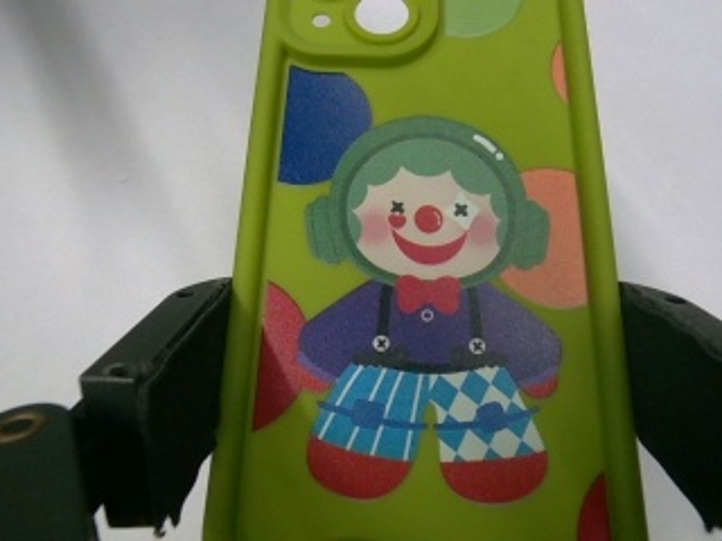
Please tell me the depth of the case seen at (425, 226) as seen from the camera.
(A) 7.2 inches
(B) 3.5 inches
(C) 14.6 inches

B

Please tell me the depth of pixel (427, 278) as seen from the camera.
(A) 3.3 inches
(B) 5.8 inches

A

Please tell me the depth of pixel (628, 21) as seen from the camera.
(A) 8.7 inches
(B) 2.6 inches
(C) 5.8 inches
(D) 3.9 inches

A

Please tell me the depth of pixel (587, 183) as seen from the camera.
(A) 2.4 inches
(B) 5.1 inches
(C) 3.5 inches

C

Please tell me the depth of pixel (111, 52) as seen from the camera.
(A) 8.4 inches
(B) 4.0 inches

A

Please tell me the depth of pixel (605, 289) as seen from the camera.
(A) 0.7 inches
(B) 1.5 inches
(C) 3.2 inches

C

